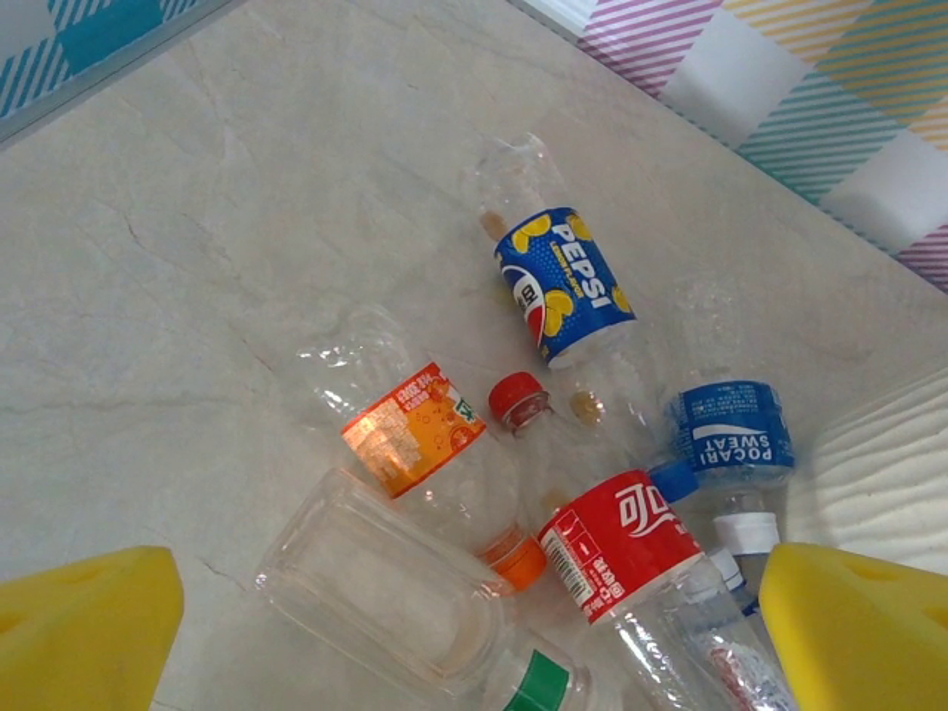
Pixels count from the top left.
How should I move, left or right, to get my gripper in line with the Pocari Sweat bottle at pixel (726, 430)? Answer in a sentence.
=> Compared with the jaws, the Pocari Sweat bottle at pixel (726, 430) is off to the right.
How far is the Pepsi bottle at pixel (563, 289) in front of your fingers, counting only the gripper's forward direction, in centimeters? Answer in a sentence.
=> The forward offset of the Pepsi bottle at pixel (563, 289) from the gripper's fingertips along the tool axis is 23.2 centimeters.
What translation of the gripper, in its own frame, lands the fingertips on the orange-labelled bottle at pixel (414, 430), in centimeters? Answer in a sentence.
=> The fingertips will meet the orange-labelled bottle at pixel (414, 430) after a gripper-frame move of 2.4 centimeters left, 7.2 centimeters down and 15.3 centimeters forward.
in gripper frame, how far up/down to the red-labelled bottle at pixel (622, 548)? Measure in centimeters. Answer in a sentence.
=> The up/down offset of the red-labelled bottle at pixel (622, 548) from the tool axis, in the gripper's frame, is 11.1 centimeters down.
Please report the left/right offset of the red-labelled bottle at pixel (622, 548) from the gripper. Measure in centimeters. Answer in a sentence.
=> The sideways correction needed to align the end effector with the red-labelled bottle at pixel (622, 548) is 6.7 centimeters right.
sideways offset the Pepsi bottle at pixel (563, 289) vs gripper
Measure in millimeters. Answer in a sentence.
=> To line the gripper up with the Pepsi bottle at pixel (563, 289), it needs to move 53 millimeters right.
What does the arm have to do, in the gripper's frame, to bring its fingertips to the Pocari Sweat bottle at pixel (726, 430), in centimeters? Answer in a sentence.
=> The hand-frame displacement from the fingertips to the Pocari Sweat bottle at pixel (726, 430) is 13.7 centimeters right, 9.5 centimeters down and 18.8 centimeters forward.
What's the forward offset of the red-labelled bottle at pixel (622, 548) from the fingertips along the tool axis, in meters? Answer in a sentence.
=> For the fingertips to be even with the red-labelled bottle at pixel (622, 548), the arm must advance 0.119 meters.
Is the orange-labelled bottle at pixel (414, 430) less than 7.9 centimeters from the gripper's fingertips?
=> No
